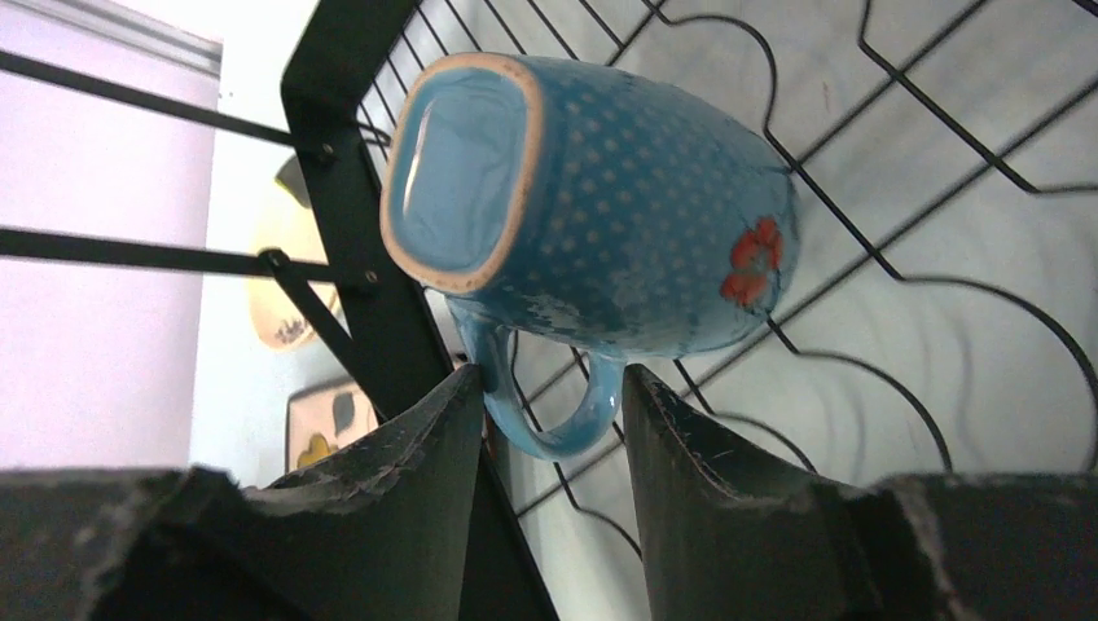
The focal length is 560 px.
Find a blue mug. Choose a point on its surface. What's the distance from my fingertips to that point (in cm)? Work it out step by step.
Where the fingertips would meet: at (550, 378), depth: about 14.9 cm
Blue mug: at (609, 220), depth: about 11.1 cm
Forward = object depth - fingertip depth = 11.1 - 14.9 = -3.8 cm
Right of the fingertips: about 1.2 cm
Down from the fingertips: about -3.6 cm
Total distance = sqrt(forward^2 + right^2 + down^2) = sqrt((-3.8)^2 + 1.2^2 + (-3.6)^2) = 5.4 cm
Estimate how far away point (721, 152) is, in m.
0.127
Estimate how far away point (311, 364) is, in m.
0.421
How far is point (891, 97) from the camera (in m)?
0.160
